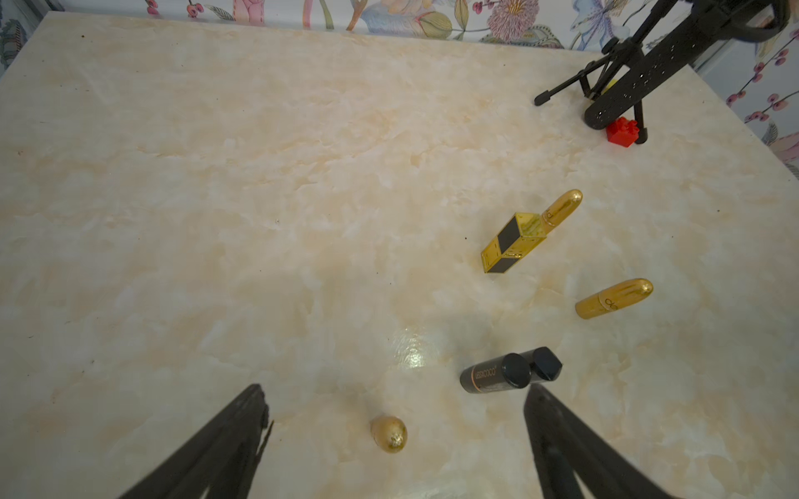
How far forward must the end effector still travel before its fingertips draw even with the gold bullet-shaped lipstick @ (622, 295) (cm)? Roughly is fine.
Looks like 13 centimetres.
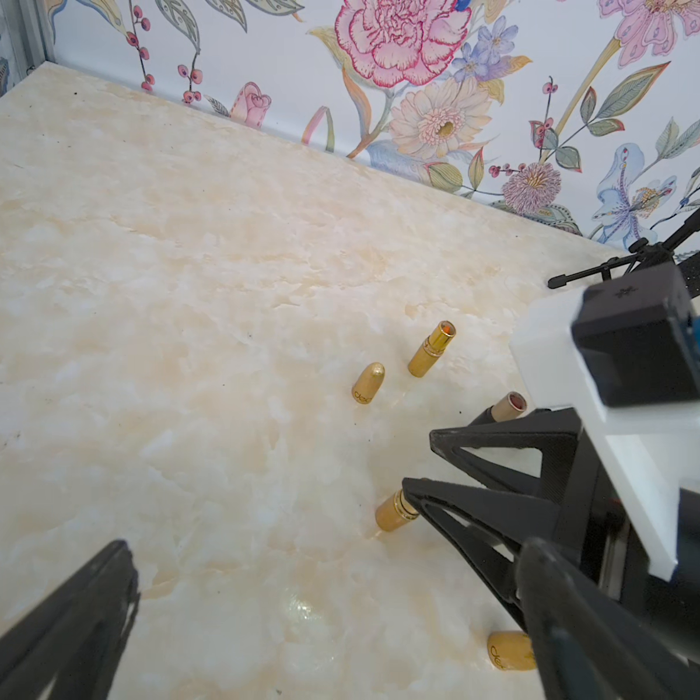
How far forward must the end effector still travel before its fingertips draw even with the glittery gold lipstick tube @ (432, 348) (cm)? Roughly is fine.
Looks like 24 centimetres.
